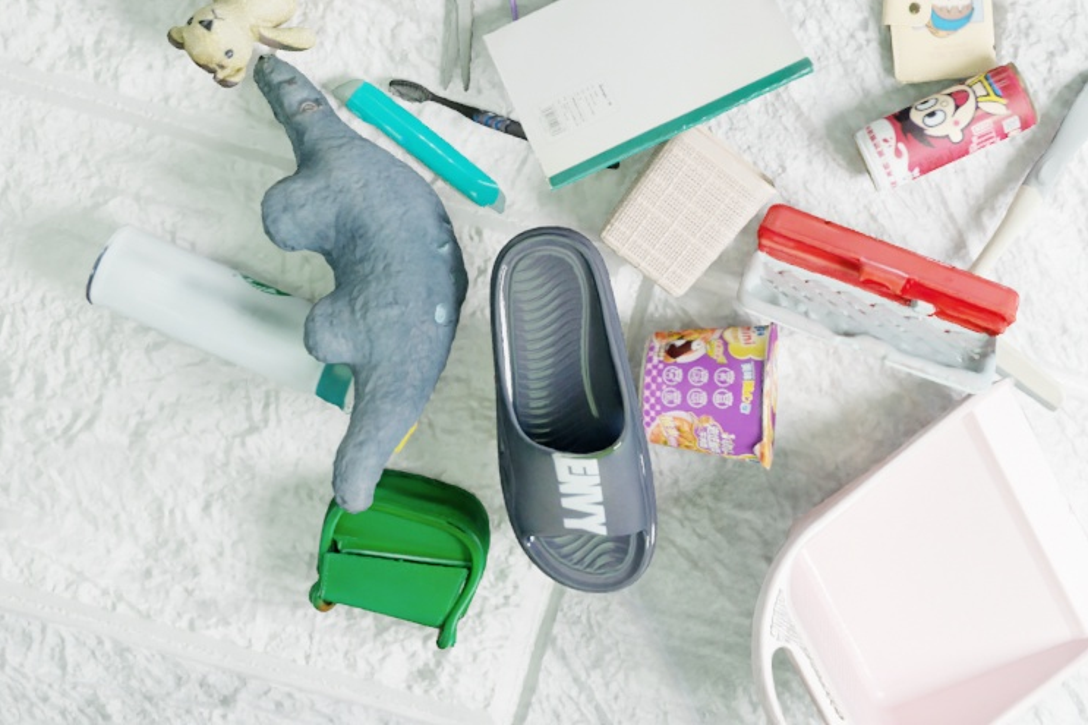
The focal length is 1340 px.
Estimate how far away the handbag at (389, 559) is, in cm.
104.2
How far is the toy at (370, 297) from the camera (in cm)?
99.2
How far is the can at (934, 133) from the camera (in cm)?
102.4
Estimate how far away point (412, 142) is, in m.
1.04
